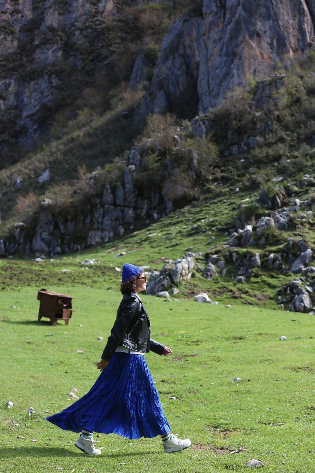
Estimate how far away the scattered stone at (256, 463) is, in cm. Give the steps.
Endpoints: (245, 464), (264, 464)
True size ~ 22.2 cm
Size in pixels = 264 - 245 = 19 px
Focal length ~ 480 px
Depth = focal length * true size / size in pixels = 480 * 22.2 / 19 = 560.8 cm
